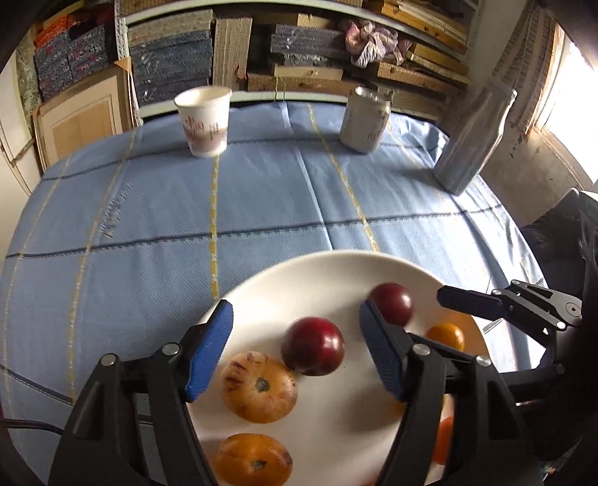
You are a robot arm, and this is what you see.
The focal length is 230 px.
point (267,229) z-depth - 22.0 centimeters
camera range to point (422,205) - 27.4 centimeters
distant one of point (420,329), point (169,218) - point (169,218)
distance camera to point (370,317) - 10.3 centimeters
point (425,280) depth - 16.9 centimeters
